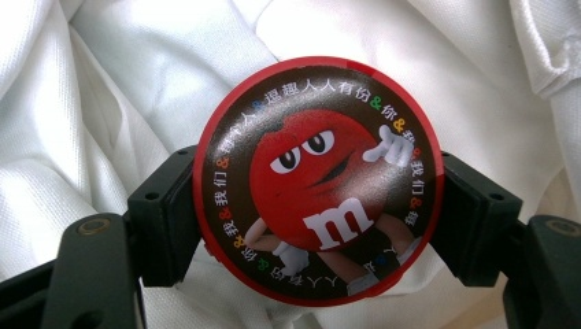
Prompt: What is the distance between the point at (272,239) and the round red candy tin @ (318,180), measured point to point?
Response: ~19 mm

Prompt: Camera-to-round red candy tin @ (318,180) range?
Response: ~74 mm

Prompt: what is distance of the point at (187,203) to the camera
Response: ~78 mm

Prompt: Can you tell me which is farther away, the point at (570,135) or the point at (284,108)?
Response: the point at (570,135)

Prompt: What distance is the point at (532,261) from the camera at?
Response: ~61 mm

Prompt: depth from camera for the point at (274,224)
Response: ~74 mm

